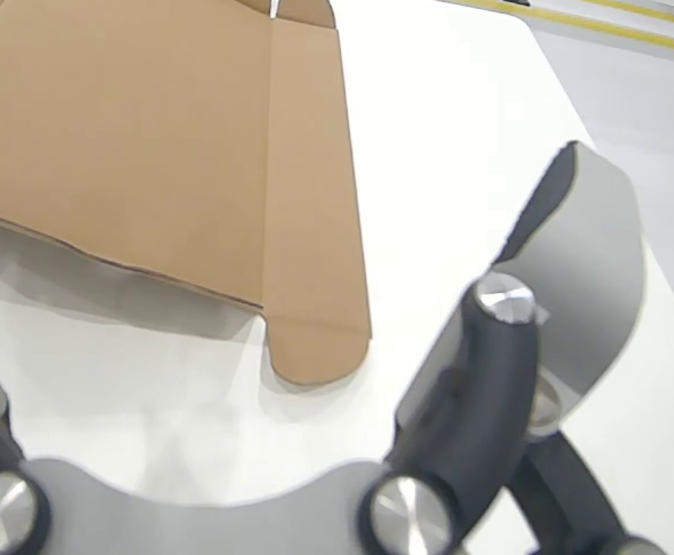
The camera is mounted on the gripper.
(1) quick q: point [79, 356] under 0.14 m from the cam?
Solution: No
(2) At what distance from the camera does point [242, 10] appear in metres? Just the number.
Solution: 0.450
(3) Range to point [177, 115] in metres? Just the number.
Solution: 0.341
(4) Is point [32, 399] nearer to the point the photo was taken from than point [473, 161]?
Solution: Yes
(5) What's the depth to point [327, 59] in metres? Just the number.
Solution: 0.463
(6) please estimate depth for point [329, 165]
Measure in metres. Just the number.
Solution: 0.394
